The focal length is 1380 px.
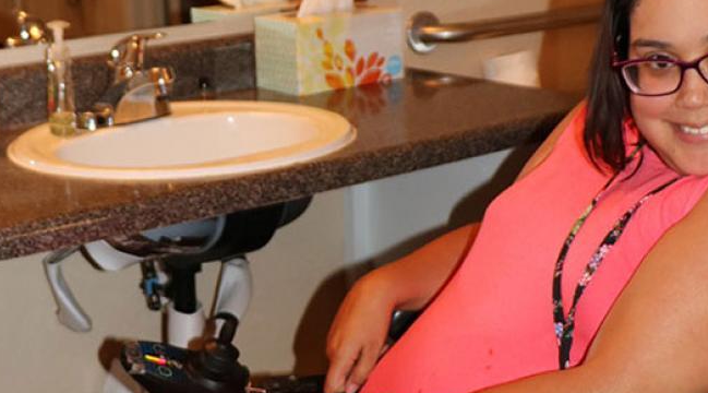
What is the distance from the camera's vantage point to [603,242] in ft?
4.94

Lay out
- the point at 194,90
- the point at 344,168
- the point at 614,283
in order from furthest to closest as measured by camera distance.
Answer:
the point at 194,90 → the point at 344,168 → the point at 614,283

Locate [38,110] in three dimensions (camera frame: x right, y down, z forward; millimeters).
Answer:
(-514, -139, 2268)

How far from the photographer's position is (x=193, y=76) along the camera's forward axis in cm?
245

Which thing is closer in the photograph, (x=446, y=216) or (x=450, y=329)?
(x=450, y=329)

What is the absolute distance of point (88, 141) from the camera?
215 cm

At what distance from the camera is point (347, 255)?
2.83m

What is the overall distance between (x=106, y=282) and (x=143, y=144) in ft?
1.27

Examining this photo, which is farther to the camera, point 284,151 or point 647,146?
point 284,151

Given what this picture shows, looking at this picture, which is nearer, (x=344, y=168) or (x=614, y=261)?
(x=614, y=261)

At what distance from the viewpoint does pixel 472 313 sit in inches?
63.3

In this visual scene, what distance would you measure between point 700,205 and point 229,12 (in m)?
1.30

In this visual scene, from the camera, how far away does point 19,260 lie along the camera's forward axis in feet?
7.83

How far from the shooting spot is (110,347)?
254cm

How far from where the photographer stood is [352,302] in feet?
6.00

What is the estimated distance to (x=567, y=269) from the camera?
1.53 metres

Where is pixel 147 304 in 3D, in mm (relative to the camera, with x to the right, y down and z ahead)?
(-376, 196, 2524)

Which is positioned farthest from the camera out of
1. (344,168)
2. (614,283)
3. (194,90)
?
(194,90)

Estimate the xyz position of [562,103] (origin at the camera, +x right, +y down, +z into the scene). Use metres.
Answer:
(0.36, -0.16, 2.38)

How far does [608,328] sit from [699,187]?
0.18m

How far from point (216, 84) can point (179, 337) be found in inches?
18.1

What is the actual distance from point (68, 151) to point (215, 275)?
58 centimetres

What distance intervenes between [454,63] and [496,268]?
1.22m
